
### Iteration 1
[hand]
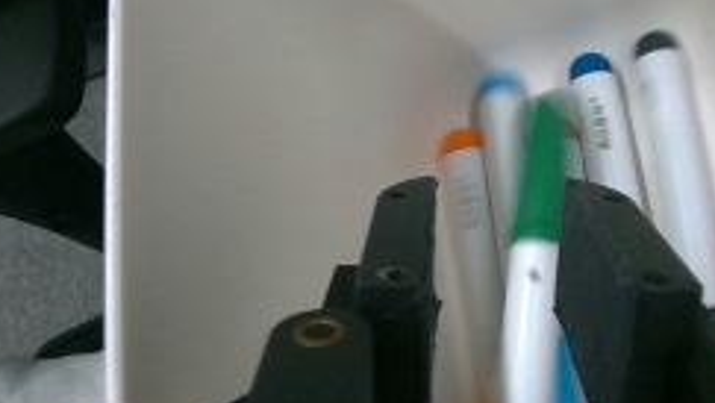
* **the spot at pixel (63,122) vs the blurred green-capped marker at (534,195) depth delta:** 119 mm

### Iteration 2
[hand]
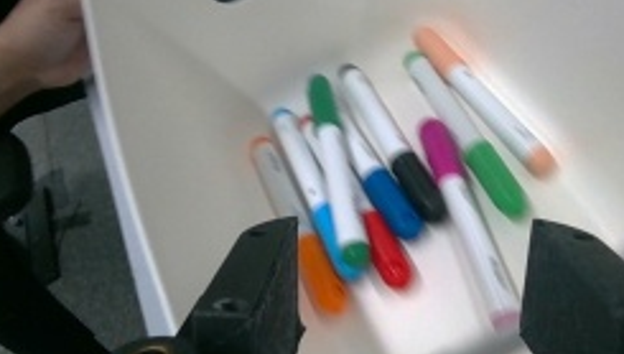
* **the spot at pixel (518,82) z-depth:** 308 mm
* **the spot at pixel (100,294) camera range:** 1265 mm
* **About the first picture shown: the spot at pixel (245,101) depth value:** 122 mm

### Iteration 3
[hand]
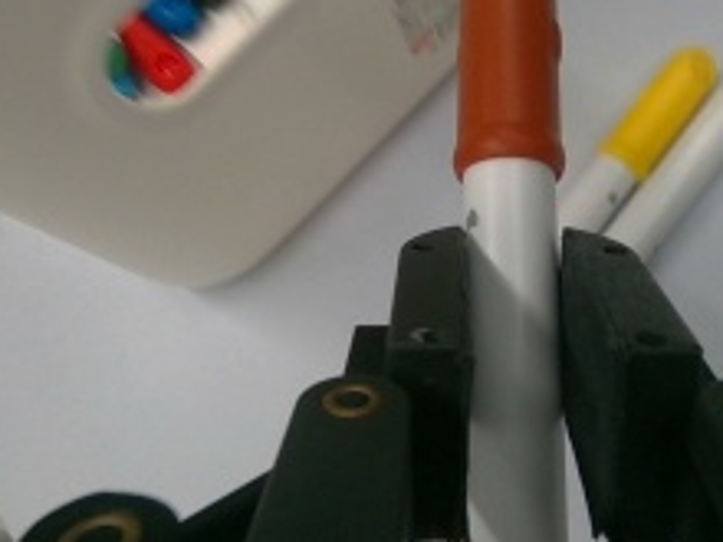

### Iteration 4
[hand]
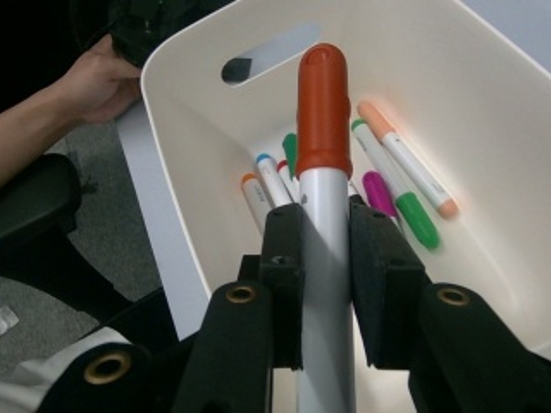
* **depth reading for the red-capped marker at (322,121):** 119 mm
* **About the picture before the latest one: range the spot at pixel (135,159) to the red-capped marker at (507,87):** 98 mm
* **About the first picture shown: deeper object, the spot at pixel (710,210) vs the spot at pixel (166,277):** the spot at pixel (710,210)
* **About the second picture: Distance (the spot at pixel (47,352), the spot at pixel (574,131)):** 519 mm
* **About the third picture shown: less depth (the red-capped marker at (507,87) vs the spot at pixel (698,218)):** the red-capped marker at (507,87)
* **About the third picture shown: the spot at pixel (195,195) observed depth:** 195 mm
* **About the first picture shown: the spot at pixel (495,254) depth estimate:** 196 mm
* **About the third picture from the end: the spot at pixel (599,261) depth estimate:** 78 mm
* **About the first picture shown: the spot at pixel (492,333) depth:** 191 mm
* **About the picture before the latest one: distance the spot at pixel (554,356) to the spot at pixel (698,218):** 137 mm
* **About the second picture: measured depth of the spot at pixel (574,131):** 277 mm
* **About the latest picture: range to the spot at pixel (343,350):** 86 mm
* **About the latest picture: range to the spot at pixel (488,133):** 232 mm
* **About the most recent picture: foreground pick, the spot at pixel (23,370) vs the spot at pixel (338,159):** the spot at pixel (338,159)
